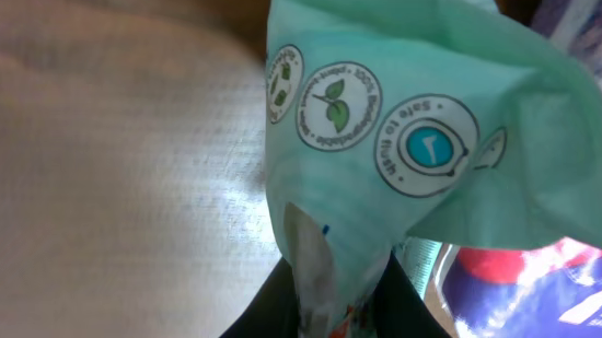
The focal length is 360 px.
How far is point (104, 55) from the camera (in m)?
0.10
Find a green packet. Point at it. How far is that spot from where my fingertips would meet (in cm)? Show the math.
Where the fingertips would meet: at (330, 267), depth ≈ 9.5 cm
Green packet: at (449, 139), depth ≈ 7.5 cm
Forward = object depth − fingertip depth = 7.5 − 9.5 = -2.0 cm
Right of the fingertips ≈ 2.5 cm
Down from the fingertips ≈ -3.4 cm
Straight-line distance = √(forward² + right² + down²) = √((-2.0)² + 2.5² + (-3.4)²) = 4.7 cm
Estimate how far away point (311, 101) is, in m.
0.08
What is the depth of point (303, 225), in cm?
7.6
